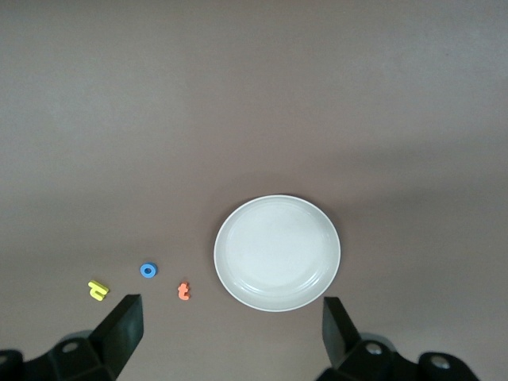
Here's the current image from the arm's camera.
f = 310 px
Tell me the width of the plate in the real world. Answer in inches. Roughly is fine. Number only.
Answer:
8
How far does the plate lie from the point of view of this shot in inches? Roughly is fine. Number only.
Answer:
20
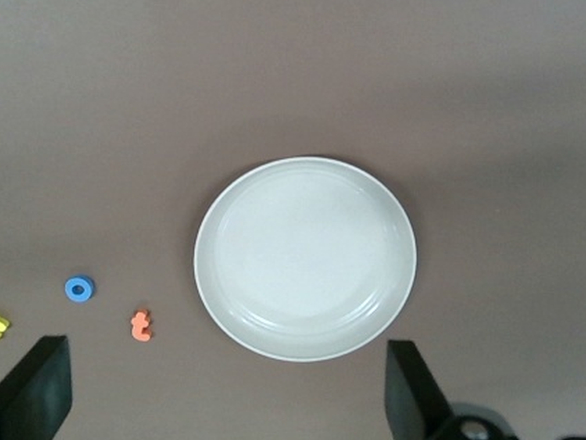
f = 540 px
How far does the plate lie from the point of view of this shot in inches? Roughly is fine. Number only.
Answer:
20
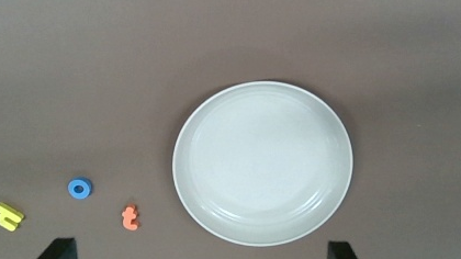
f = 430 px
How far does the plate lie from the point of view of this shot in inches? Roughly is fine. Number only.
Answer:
19
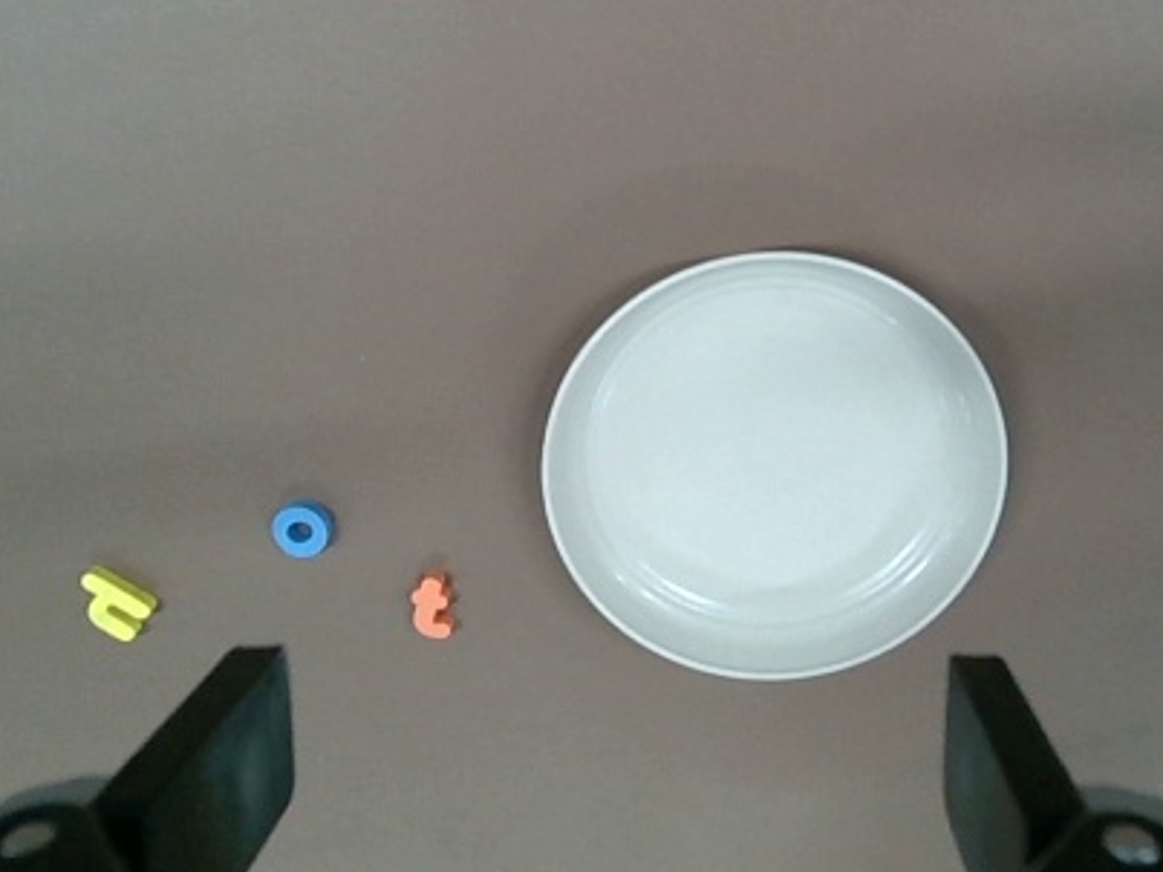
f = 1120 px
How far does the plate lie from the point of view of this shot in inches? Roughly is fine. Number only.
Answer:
20
